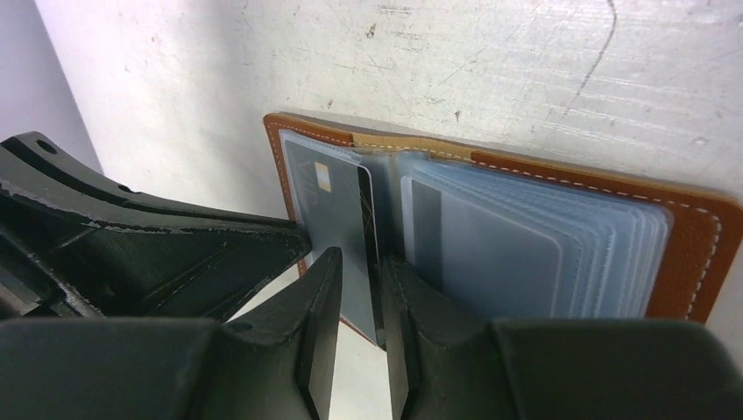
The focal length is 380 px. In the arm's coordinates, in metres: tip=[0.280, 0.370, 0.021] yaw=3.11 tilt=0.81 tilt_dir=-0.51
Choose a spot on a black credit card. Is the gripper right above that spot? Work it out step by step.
Black credit card: pixel (337, 219)
Spot straight below the gripper: (361, 255)
Offset right in the picture: about -0.013 m
Offset up in the picture: about 0.011 m
Picture right, in the arm's axes = (cos(yaw), sin(yaw)) = (cos(3.11), sin(3.11)) = (-1.000, 0.032)
Picture up, in the arm's axes = (-sin(yaw), cos(yaw)) = (-0.032, -1.000)
Move = offset right * picture right + offset up * picture up = -0.013 * (-1.000, 0.032) + 0.011 * (-0.032, -1.000) = (0.013, -0.011) m
Goal = tip + move = (0.280, 0.370) + (0.013, -0.011) = (0.293, 0.359) m
Length of the move = sqrt(0.013^2 + (-0.011)^2) = 0.017 m
Lined up (within 0.02 m)? 0.017 < 0.02, so yes
